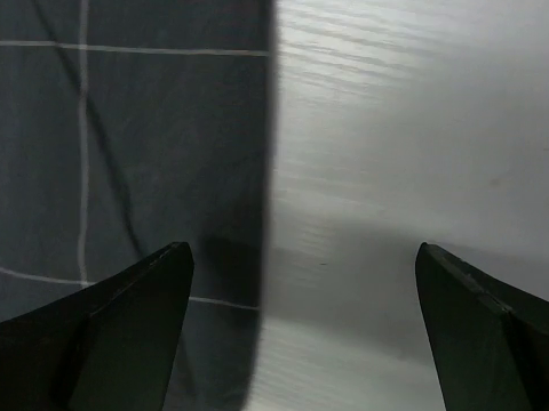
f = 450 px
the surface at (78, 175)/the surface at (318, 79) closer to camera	the surface at (318, 79)
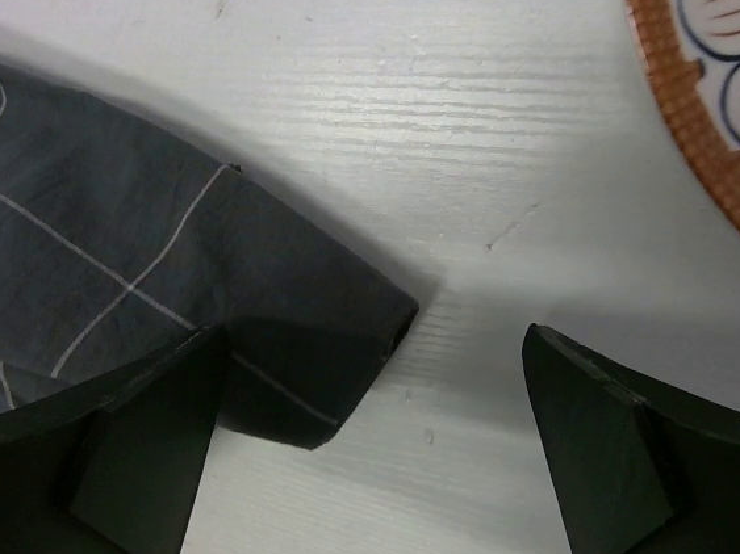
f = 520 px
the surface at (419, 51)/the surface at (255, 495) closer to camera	the surface at (419, 51)
